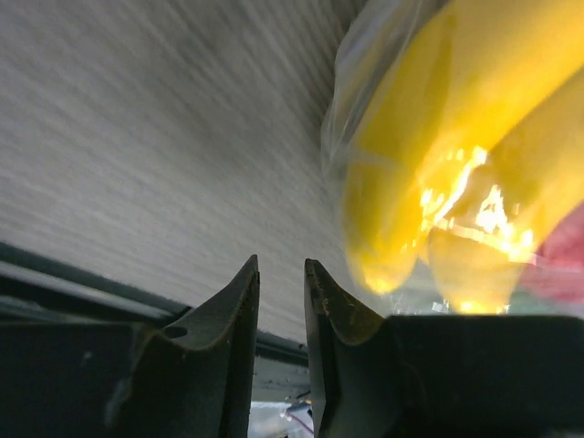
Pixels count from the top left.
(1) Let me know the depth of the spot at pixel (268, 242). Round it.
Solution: Estimated at 21 centimeters.
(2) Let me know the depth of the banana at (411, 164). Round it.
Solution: Estimated at 12 centimeters.
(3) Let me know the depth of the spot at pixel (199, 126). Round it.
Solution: Estimated at 13 centimeters.
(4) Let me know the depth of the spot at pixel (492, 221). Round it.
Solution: Estimated at 14 centimeters.
